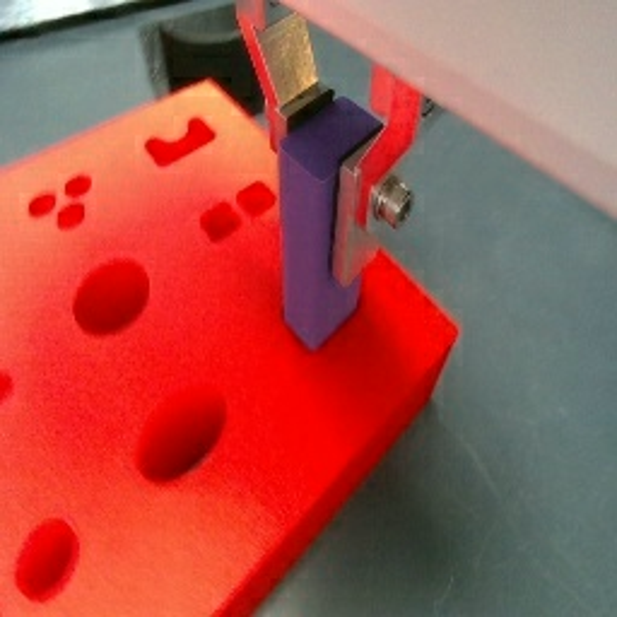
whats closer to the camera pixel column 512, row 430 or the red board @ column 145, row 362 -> The red board @ column 145, row 362
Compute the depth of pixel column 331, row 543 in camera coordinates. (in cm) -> 17.7 centimeters
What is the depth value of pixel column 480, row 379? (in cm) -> 22.2 centimeters
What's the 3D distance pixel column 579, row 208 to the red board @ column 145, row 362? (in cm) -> 33.1 centimeters
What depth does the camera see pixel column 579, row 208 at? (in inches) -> 11.8 inches
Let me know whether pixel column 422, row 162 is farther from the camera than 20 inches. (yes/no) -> No
